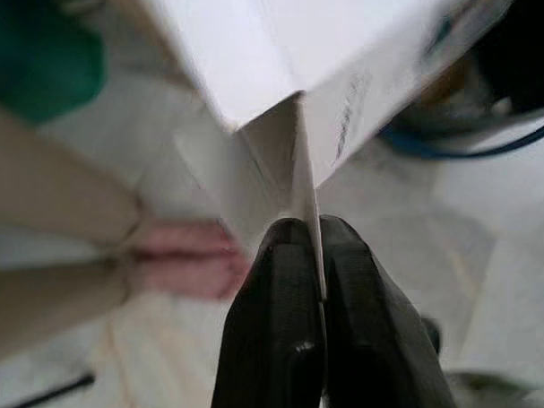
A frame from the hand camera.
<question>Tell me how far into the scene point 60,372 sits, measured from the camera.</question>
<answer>Around 81.8 cm</answer>
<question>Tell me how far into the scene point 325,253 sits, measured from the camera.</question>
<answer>Around 7.3 cm</answer>
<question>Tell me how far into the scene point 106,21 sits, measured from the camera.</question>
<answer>Around 90.0 cm</answer>
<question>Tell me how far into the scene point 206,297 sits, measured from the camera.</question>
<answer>Around 67.9 cm</answer>
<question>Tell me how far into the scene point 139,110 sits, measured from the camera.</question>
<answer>Around 85.6 cm</answer>
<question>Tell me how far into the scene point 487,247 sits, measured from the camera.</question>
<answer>Around 61.9 cm</answer>
